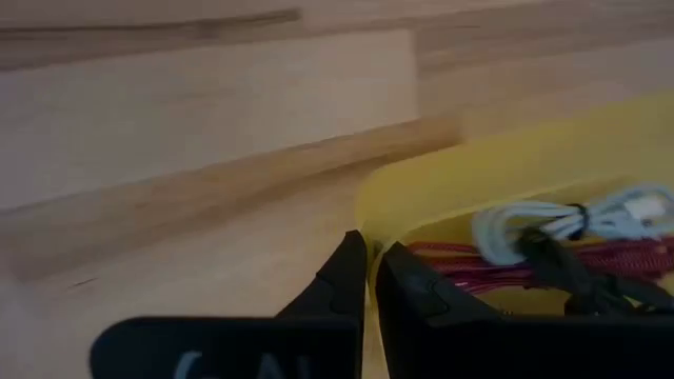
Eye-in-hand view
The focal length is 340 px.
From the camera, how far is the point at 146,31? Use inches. 4.8 inches.
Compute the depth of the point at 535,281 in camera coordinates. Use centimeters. 17.5 centimeters.
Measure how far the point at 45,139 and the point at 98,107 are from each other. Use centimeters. 2.0 centimeters.
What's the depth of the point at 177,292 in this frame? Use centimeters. 15.0 centimeters.
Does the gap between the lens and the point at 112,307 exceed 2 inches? Yes.
